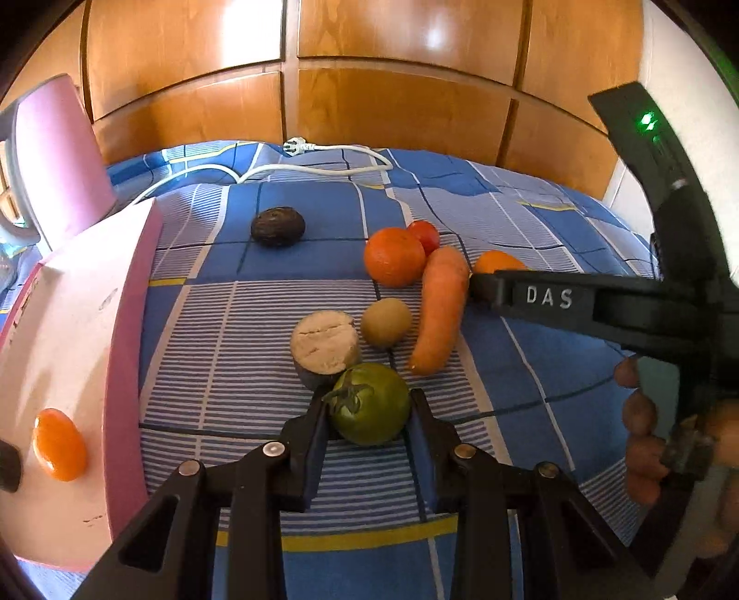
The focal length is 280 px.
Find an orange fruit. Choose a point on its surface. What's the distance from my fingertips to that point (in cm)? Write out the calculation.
Where the fingertips would meet: at (366, 395), depth ≈ 13.1 cm
Orange fruit: at (393, 253), depth ≈ 16.8 cm
Ahead = object depth - fingertip depth = 16.8 - 13.1 = 3.7 cm
Right of the fingertips ≈ 1.7 cm
Down from the fingertips ≈ -7.6 cm
Total distance = √(ahead² + right² + down²) = √(3.7² + 1.7² + (-7.6)²) = 8.6 cm
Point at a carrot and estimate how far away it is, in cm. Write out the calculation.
Location: (447, 272)
Edges: (420, 308), (461, 315)
Span in pixels = √((461 - 420)² + (315 - 308)²) = 42 px
Real span ≈ 2.3 cm
Distance from the camera = focal length × real span / span in pixels = 280 × 2.3 / 42 = 15.3 cm
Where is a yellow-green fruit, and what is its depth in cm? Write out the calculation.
Location: (388, 319)
Edges: (366, 341), (405, 303)
Span in pixels = √((405 - 366)² + (341 - 303)²) = 54 px
Real span ≈ 2.8 cm
Distance from the camera = focal length × real span / span in pixels = 280 × 2.8 / 54 = 14.5 cm
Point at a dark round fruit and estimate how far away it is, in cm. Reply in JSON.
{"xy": [281, 225], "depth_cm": 19.8}
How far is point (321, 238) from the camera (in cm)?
21.6
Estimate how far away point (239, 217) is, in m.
0.230
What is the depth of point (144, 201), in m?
0.199
